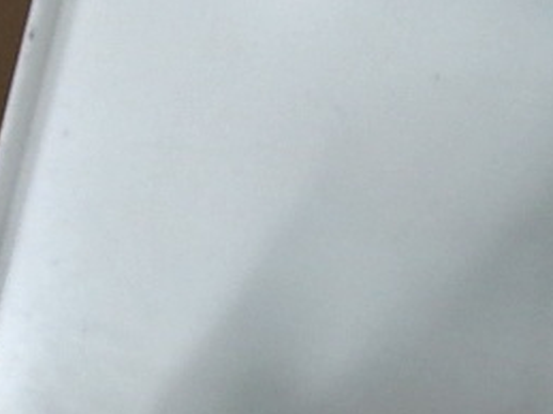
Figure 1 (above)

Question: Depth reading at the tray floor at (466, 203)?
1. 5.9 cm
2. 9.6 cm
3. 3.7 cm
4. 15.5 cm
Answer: 4.

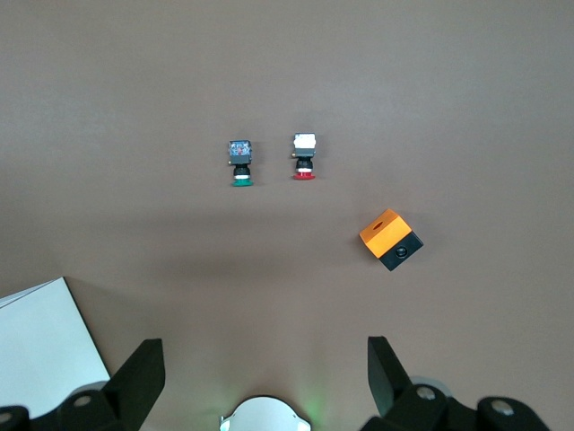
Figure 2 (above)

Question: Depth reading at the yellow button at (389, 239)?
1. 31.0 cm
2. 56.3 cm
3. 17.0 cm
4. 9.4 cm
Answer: 2.

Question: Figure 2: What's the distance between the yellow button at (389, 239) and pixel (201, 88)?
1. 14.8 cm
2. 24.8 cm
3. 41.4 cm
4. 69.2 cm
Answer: 3.

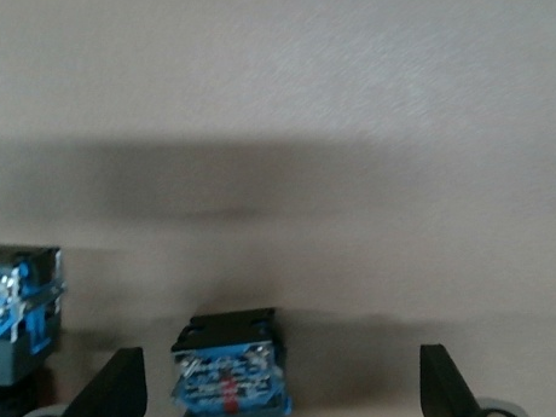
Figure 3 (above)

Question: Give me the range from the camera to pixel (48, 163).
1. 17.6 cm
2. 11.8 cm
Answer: 1.

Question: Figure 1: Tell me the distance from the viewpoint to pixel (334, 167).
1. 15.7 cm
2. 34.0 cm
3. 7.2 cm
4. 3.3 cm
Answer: 1.

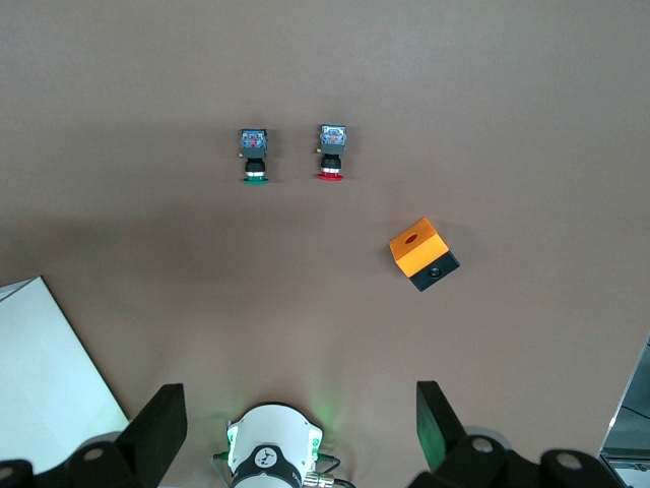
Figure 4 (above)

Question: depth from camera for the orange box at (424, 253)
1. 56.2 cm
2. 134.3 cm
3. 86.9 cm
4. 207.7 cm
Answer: 1.

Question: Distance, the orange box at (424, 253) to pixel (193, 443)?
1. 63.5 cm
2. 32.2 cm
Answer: 1.

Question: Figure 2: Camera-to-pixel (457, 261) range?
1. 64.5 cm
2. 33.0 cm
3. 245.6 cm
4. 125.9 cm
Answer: 1.

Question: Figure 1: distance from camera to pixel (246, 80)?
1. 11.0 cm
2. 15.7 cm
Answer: 2.

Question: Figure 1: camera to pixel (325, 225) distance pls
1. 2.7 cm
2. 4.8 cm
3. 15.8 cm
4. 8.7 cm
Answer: 3.

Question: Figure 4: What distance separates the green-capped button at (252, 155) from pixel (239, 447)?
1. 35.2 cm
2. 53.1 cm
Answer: 2.

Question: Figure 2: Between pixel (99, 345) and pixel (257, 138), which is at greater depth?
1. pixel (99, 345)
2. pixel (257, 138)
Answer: 1.

